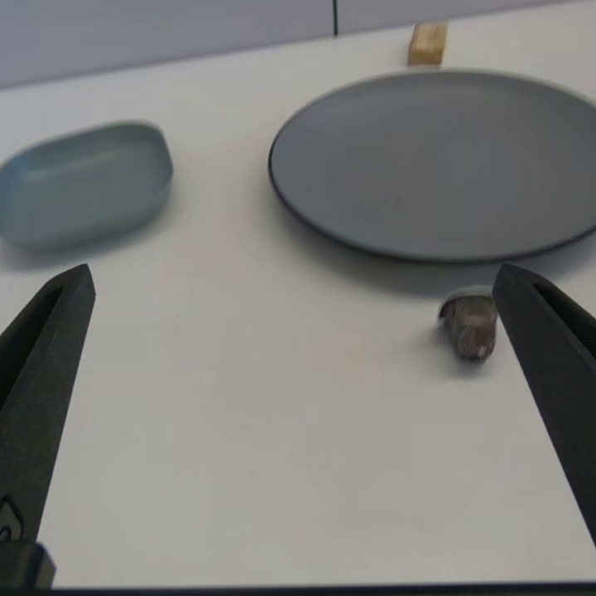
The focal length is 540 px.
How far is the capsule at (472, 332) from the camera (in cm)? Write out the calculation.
Physical size ≈ 3.5 cm
Edges: (460, 289), (480, 361)
Size in the image = sqrt((480 - 460)^2 + (361 - 289)^2) = 75 px
Distance from the camera = focal length * physical size / size in the image = 540 * 3.5 / 75 = 25.2 cm
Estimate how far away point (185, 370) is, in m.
0.277
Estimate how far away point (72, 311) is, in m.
0.105
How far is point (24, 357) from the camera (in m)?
0.092
